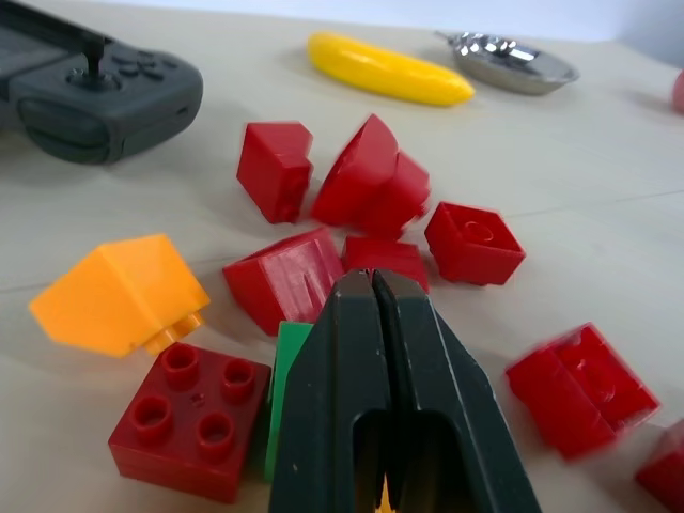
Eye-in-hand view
A mislabeled point sits on the small studded plastic block @ (182, 435) although it was supposed to mark the green block @ (293, 333). Is the mistake an offset to the left or right? Format: JSON
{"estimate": "left"}
Suppose the green block @ (293, 333) stays put and the small studded plastic block @ (182, 435) gets nudged toward it. Seen from the camera, does the small studded plastic block @ (182, 435) slide right or left? Format: JSON
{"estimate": "right"}
